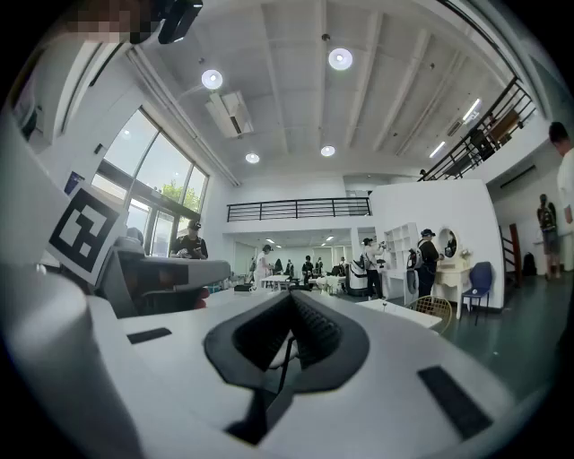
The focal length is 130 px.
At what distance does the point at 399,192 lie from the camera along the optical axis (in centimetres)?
296.6

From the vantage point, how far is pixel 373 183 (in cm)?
640.1

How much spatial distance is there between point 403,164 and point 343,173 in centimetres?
312.3

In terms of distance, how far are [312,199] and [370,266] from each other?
10.302 ft

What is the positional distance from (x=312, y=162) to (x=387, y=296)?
221.43 inches

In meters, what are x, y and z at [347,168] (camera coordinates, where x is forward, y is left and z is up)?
(5.346, -2.440, 2.519)

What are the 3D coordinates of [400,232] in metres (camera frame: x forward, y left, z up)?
(2.895, -2.778, -0.138)

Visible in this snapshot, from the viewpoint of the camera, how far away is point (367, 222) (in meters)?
4.572

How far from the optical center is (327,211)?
509.9cm

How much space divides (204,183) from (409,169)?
348.97 inches

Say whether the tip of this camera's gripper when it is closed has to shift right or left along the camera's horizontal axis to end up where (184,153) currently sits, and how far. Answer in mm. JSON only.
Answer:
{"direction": "left", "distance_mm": 3395}

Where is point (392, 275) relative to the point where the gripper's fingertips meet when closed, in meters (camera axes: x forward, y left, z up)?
(2.722, -2.546, -1.164)

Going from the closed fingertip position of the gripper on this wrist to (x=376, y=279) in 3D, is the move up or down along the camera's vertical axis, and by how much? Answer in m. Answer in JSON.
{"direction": "down", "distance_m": 1.403}

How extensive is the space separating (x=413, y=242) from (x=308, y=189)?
159.43 inches

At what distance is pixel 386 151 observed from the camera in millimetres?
5160

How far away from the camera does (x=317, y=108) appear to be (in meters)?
3.736

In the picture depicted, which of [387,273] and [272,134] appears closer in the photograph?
[387,273]

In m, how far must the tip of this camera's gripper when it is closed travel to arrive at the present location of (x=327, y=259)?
8.759

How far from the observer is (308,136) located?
16.166 feet

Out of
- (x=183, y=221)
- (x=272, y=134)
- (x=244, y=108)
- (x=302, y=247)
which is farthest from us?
(x=302, y=247)

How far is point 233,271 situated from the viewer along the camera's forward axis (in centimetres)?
589.0

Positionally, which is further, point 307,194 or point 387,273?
point 307,194

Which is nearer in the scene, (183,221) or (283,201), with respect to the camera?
(183,221)

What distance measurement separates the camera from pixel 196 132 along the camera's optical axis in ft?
9.726

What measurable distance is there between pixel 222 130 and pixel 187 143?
1147 mm

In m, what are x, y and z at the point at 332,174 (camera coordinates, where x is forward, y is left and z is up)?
(5.323, -1.724, 2.212)

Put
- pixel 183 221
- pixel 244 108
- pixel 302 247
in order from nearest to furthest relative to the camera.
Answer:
pixel 244 108, pixel 183 221, pixel 302 247
